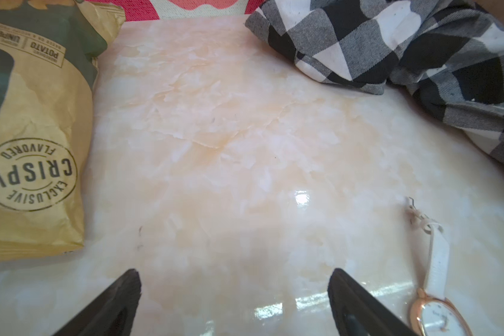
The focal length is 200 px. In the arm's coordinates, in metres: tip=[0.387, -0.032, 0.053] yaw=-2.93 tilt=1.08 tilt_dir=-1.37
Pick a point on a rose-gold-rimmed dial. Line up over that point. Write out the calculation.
Rose-gold-rimmed dial: at (442, 324)
Going straight down, the gripper lands at: (237, 288)
Gap right in the picture ≈ 0.124 m
Gap up in the picture ≈ -0.018 m
Picture right, in the arm's axes = (cos(yaw), sin(yaw)) = (cos(-2.93), sin(-2.93)) = (-0.978, -0.210)
Picture up, in the arm's axes = (-sin(yaw), cos(yaw)) = (0.210, -0.978)
Move = gap right × picture right + gap up × picture up = 0.124 × (-0.978, -0.210) + (-0.018) × (0.210, -0.978) = (-0.125, -0.008) m
Target = tip + move = (0.387, -0.032) + (-0.125, -0.008) = (0.262, -0.040) m
Distance to move = √((-0.125)² + (-0.008)²) = 0.125 m
Lined up before the move (within 0.02 m)? 0.125 ≥ 0.02, so no
